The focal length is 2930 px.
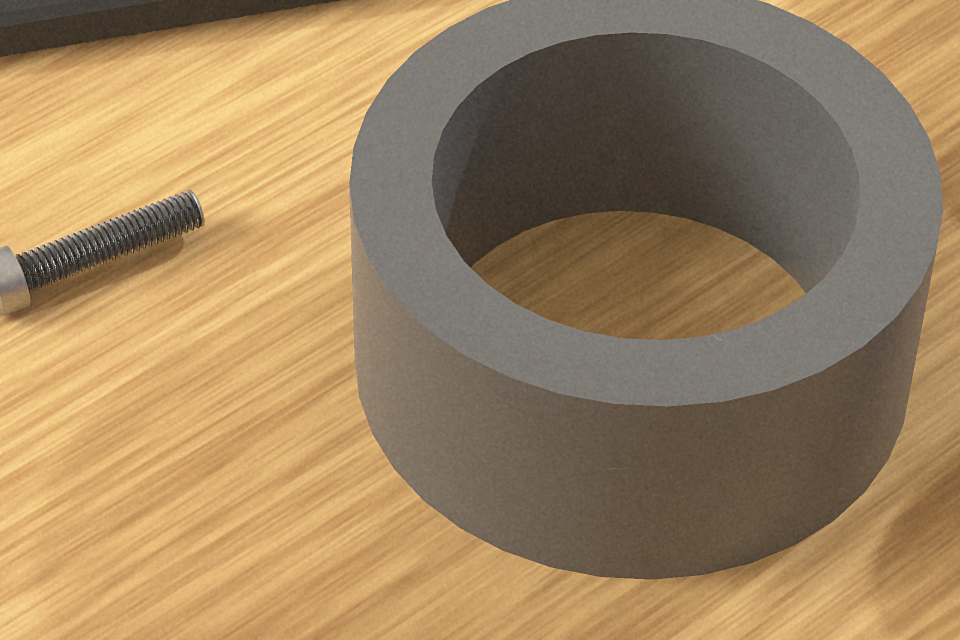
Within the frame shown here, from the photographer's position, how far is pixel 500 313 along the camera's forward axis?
0.499 meters

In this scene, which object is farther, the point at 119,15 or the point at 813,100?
the point at 119,15

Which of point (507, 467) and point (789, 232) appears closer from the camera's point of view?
point (507, 467)

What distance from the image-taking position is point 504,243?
0.575m

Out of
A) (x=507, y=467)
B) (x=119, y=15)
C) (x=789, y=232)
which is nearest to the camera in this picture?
(x=507, y=467)

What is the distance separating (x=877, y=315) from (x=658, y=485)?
47 mm

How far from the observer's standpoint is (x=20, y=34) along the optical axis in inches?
23.73

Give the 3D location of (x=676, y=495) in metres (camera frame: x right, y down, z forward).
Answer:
(0.034, 0.030, 0.504)

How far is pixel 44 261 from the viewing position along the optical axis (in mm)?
558

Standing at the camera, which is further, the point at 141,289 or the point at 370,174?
the point at 141,289

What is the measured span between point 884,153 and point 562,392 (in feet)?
0.267

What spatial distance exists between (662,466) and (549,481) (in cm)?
2.1

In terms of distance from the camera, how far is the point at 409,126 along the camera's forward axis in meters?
0.528

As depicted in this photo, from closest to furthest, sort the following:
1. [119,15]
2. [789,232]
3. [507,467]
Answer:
1. [507,467]
2. [789,232]
3. [119,15]

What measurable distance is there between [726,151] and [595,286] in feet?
0.119

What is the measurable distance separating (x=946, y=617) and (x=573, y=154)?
11.7cm

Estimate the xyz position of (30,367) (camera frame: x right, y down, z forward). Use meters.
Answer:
(-0.085, 0.009, 0.552)

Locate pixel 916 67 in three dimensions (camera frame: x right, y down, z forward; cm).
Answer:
(9.1, -5.2, 61.0)

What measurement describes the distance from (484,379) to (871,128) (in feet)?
0.296

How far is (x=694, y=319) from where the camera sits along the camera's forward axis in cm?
56.2

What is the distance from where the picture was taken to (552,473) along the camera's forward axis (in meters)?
0.503

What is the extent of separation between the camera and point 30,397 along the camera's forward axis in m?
0.548

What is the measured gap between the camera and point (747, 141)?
0.557 m
